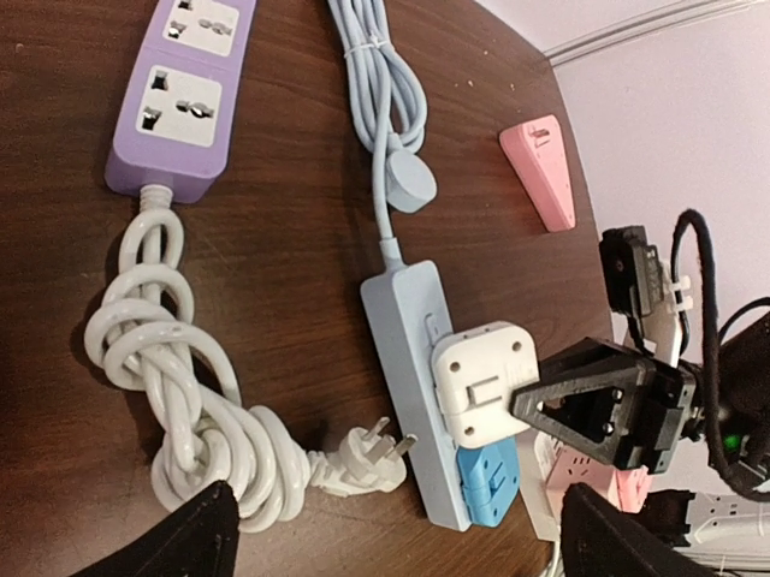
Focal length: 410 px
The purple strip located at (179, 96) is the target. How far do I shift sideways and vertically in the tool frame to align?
9.1 centimeters to the left and 10.7 centimeters up
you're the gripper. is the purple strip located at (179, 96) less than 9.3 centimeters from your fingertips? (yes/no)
No
